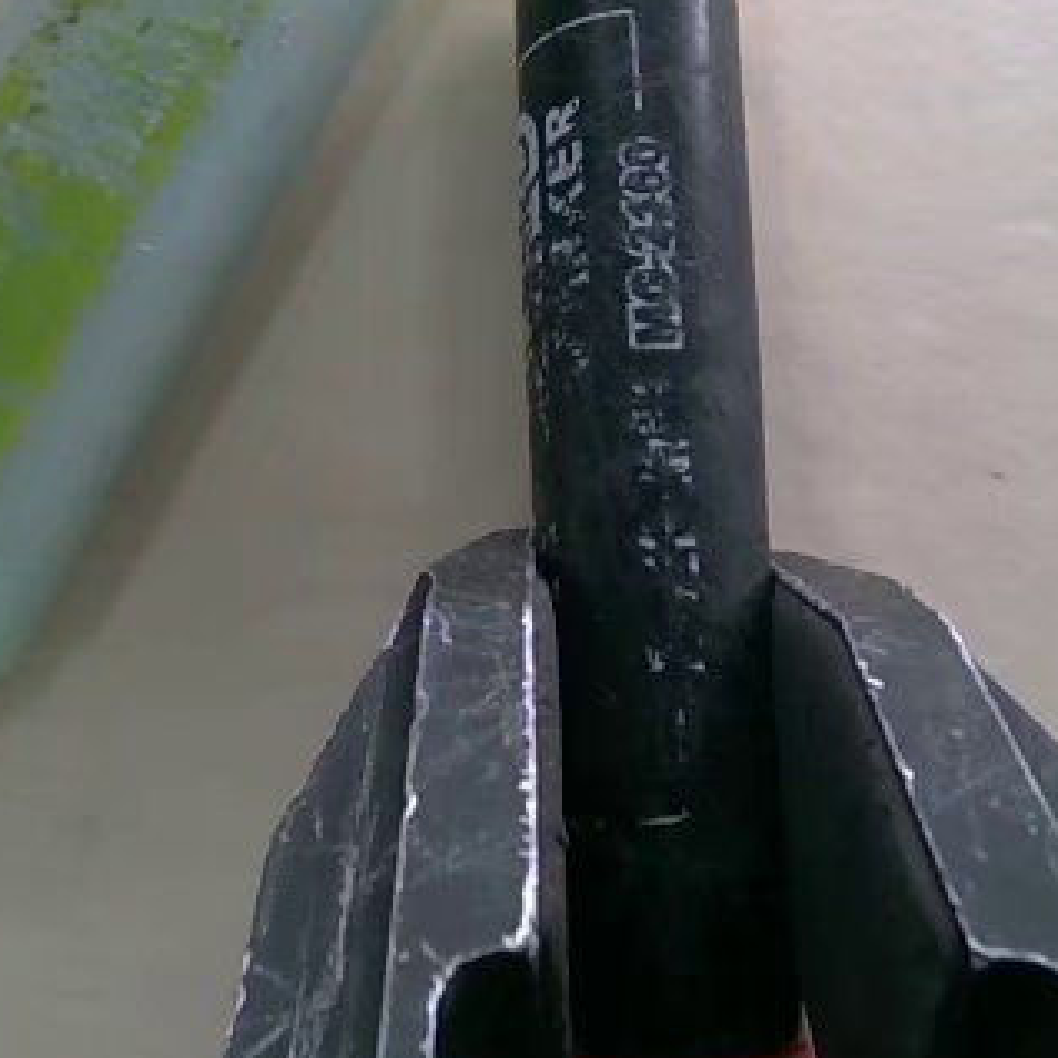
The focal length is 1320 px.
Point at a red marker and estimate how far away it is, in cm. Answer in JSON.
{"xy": [623, 410], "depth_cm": 9.1}
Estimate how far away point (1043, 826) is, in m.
0.06
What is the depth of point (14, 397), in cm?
9.7
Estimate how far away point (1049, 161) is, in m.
0.12
